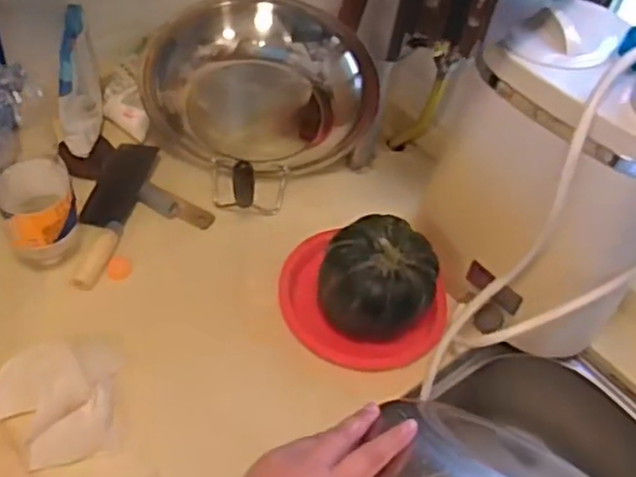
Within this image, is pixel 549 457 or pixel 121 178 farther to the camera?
pixel 121 178

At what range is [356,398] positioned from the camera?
86.8 cm

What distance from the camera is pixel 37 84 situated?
1001 millimetres

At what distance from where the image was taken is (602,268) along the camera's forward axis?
0.742 meters

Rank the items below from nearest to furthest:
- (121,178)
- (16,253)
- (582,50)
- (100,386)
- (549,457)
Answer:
(549,457)
(582,50)
(100,386)
(16,253)
(121,178)

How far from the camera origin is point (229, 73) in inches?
35.29

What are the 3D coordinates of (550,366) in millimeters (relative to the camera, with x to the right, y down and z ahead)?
(275, 153, 918)

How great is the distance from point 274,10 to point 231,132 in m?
0.197

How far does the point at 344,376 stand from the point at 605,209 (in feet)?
1.157

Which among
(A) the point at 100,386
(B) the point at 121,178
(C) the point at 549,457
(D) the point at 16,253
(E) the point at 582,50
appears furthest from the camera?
(B) the point at 121,178

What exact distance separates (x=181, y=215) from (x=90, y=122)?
0.651ft

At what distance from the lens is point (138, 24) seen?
1024mm

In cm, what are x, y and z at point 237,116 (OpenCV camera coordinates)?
(-11.0, -16.6, 93.2)

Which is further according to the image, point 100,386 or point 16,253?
point 16,253

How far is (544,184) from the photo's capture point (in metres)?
0.698

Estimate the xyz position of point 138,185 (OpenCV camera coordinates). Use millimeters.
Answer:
(-249, -73, 941)

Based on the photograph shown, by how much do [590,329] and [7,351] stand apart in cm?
65.6

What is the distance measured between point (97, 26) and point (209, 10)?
264mm

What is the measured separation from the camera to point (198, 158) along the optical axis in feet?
3.100

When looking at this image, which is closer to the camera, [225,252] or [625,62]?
[625,62]

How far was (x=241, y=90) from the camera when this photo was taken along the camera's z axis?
0.915 meters

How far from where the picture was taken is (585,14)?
744mm

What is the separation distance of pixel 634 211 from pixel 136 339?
55.1cm
